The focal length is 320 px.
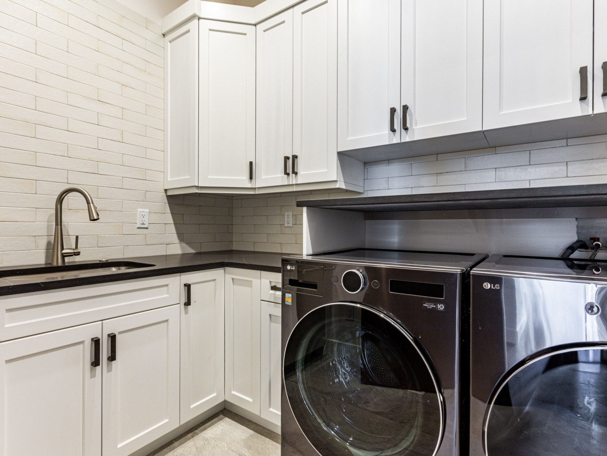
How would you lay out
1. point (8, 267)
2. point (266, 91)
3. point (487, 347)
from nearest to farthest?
point (487, 347) → point (8, 267) → point (266, 91)

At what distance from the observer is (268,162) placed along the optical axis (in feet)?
6.68

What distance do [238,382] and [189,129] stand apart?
1585mm

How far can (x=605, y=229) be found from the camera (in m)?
1.29

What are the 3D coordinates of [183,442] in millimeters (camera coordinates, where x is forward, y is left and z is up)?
(1718, 633, -1136)

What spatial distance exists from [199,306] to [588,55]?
2.02m

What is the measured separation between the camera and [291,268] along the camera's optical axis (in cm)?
132

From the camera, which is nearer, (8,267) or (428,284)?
(428,284)

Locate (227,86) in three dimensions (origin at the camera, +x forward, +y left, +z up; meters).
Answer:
(2.08, 0.49, 0.91)

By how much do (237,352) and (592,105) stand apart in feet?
6.44

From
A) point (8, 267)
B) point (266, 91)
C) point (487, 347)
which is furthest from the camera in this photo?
point (266, 91)

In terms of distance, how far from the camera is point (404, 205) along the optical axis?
1.26 metres

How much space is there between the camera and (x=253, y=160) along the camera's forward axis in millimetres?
2100

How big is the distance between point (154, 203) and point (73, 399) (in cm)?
125

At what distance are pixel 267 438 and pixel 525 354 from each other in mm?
1434

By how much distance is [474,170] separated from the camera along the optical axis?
161cm

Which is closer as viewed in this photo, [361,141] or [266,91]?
[361,141]

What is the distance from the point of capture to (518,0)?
4.06ft

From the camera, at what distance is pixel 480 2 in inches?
51.5

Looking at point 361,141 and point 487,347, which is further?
point 361,141

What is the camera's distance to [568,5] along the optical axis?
3.76 ft

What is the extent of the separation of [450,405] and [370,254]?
2.18 feet

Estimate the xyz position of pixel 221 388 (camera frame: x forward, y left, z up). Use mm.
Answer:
(1894, 480, -942)
